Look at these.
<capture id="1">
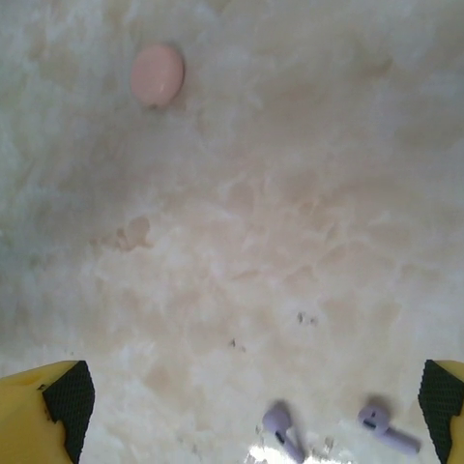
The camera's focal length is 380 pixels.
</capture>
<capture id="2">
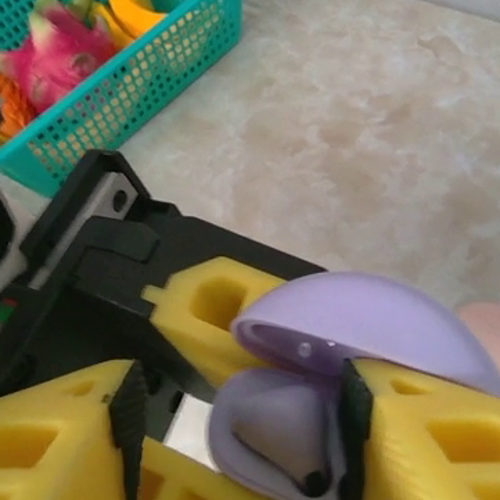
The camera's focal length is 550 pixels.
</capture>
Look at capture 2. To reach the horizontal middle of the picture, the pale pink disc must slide left.
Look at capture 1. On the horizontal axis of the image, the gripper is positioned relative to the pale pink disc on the right.
